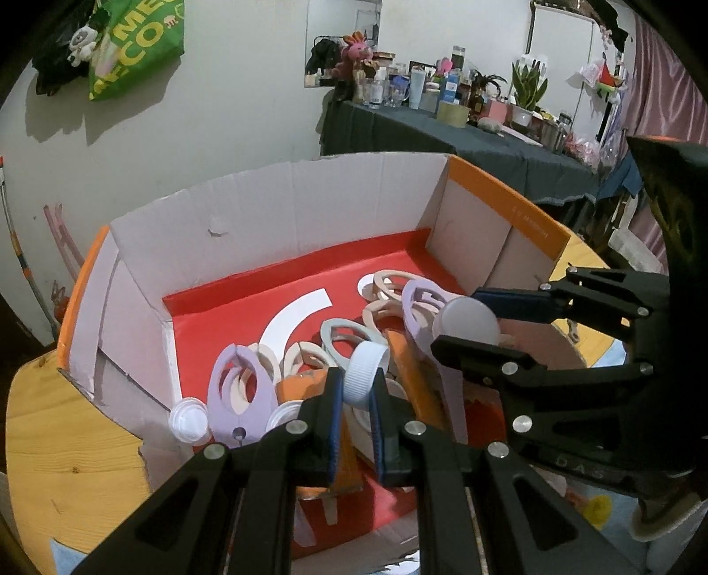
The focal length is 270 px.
The wide pale lilac lid at [466, 319] is how far from the dark-clothed side table at [465, 146]? (in m) Leave out the unit.
Answer:
0.519
Depth to the ribbed white bottle cap at [363, 370], please. (in m) Leave out the unit.
Answer:
0.110
With the wide pale lilac lid at [466, 319] as zero, what's the depth of the dark-clothed side table at [465, 146]? (in m) Leave out the unit.
Answer:
0.336
Pick the nearer of the cardboard box at [288, 204] and the spot at pixel [289, 304].
Answer:
cardboard box at [288, 204]
How far from the camera would you say the spot at pixel [522, 412] is? (in m) Leave out the unit.
Answer:
0.079
From the spot at pixel [259, 135], how far is the cardboard box at [288, 204]? (in m) Leave out the unit.
Answer:
0.899
